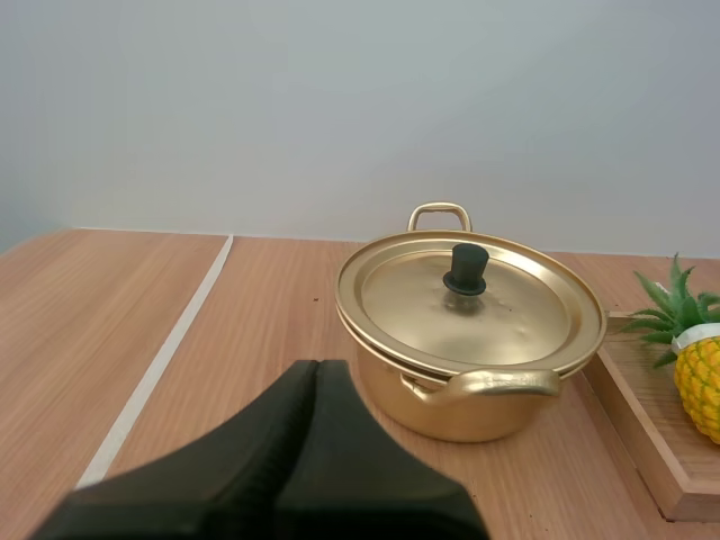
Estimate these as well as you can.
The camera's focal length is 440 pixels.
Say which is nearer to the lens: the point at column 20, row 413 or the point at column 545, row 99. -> The point at column 20, row 413.
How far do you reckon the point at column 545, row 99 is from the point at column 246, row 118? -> 11.4 in.
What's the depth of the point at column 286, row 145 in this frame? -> 17.5 in.
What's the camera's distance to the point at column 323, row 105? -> 16.7 in.
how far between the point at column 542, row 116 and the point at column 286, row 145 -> 10.0 in.
